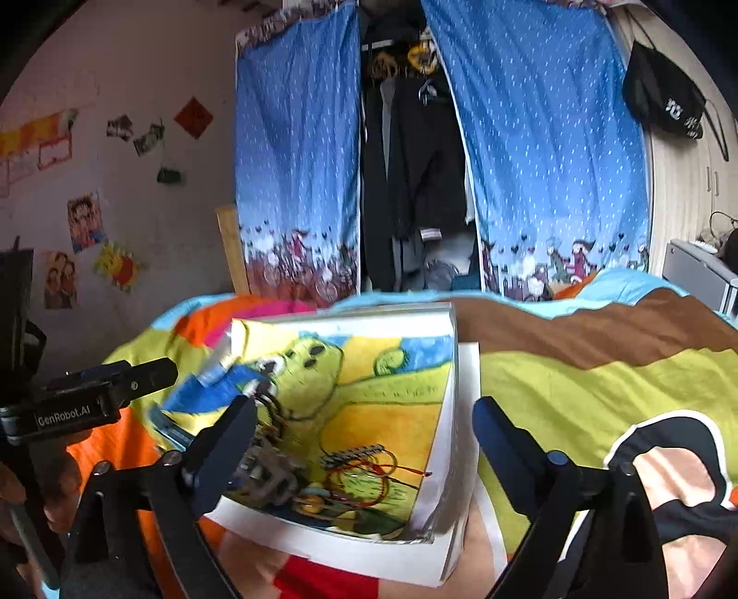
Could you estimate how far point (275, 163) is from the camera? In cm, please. The depth is 100.1cm.
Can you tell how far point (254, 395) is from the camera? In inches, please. 13.3in.
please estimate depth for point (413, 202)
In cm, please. Somewhere near 89.3cm.
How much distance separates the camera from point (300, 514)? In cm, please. 18.6cm or so.
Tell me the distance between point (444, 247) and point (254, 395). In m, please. Roughly 0.979m in a straight line.
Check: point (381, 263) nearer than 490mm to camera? No.
